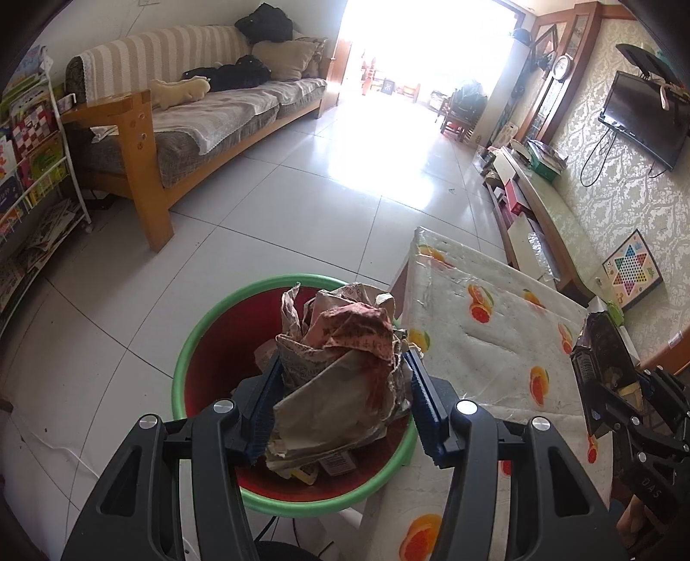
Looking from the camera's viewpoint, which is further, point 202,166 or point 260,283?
point 202,166

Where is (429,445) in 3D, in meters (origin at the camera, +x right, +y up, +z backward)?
(0.027, -0.053, -0.071)

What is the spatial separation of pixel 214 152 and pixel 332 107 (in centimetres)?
197.2

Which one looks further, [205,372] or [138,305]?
[138,305]

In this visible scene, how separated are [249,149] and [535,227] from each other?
66.55 inches

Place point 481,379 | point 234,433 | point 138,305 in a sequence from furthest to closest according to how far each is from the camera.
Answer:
point 138,305 > point 481,379 > point 234,433

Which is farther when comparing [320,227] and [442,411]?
[320,227]

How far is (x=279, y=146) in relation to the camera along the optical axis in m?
1.520

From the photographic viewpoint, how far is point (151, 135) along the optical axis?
55.5 centimetres

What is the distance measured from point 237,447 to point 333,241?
1.013 m

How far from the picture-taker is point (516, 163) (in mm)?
1391

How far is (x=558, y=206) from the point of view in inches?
44.18

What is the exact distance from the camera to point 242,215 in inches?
40.74

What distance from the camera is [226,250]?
0.900 meters

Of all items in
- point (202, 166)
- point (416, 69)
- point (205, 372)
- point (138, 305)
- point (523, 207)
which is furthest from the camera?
point (416, 69)

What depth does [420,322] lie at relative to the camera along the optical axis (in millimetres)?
337

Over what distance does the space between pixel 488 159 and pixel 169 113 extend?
241.7cm

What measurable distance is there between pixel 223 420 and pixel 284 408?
26 millimetres

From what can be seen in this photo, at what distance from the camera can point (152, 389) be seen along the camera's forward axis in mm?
540

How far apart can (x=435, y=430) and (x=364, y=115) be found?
9.784 feet

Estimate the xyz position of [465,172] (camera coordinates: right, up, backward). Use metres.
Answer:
(1.062, 0.963, -2.041)

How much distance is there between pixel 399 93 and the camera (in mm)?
3865

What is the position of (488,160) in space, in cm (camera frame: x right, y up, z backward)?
(130.7, 111.5, -199.5)
